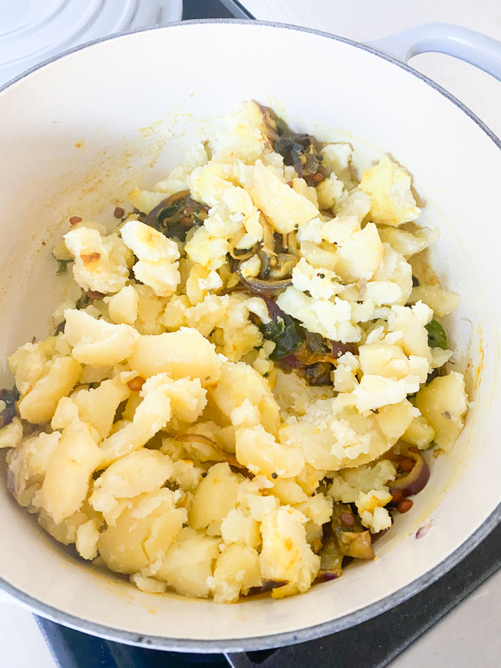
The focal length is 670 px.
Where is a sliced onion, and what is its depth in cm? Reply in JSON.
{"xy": [212, 445], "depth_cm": 30.4}
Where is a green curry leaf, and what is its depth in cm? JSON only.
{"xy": [281, 337], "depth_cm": 33.5}
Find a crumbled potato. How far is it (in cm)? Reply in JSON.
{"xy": [70, 471], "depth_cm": 27.6}
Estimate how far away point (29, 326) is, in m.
0.36
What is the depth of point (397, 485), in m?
0.30
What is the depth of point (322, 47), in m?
0.32
